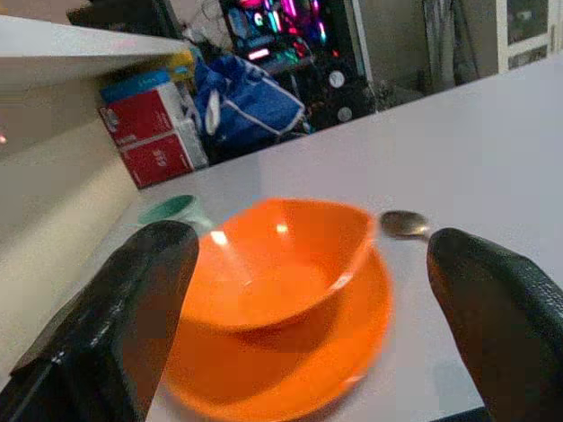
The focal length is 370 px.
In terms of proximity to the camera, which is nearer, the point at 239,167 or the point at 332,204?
the point at 332,204

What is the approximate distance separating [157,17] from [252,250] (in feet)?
2.826

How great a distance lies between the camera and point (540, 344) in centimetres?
6.1

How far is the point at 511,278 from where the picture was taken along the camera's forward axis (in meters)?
0.069

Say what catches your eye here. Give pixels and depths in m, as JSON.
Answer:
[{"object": "orange bowl", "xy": [272, 272], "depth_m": 0.350}]

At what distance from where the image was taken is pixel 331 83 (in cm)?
108.0

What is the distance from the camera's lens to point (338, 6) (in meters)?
1.195

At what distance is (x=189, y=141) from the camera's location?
0.870 metres

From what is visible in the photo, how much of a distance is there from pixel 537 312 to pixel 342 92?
1.100m

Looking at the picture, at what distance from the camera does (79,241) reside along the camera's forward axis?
0.622 metres

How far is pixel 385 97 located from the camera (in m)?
1.106

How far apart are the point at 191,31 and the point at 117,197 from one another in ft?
2.365

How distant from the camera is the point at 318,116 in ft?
3.582

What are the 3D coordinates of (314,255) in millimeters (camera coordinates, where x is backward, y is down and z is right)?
(-343, 42, 31)

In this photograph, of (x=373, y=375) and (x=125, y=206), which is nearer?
(x=373, y=375)

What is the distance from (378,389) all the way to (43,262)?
0.501 metres

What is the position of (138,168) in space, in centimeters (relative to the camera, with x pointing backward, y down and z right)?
(-87.4, -10.2, -34.2)
